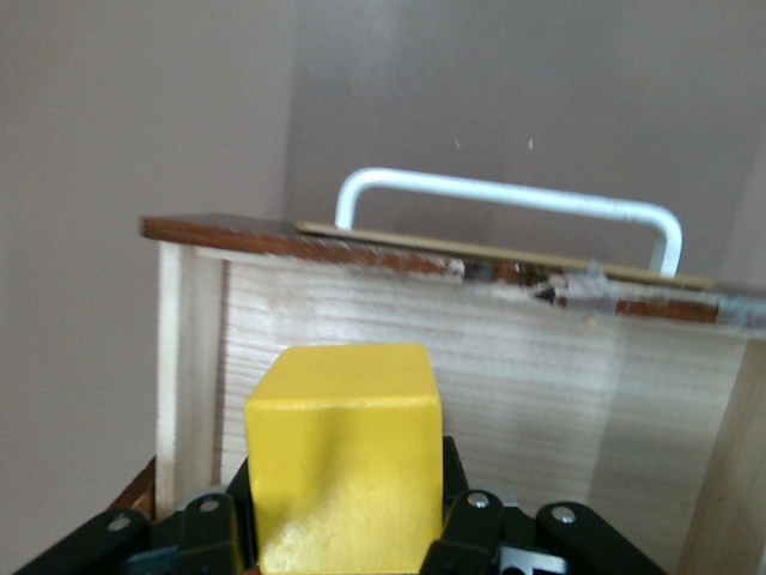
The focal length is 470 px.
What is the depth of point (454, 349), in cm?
26.9
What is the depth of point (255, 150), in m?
0.363
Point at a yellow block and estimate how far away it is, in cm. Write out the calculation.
Position in the image: (344, 457)
Edge pixels: (247, 465), (443, 456)
Size in the image = √((443 − 247)² + (465 − 456)²) = 196 px
Actual size ≈ 4.9 cm
Distance = focal length × actual size / size in the image = 470 × 4.9 / 196 = 11.8 cm
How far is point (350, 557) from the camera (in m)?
0.118
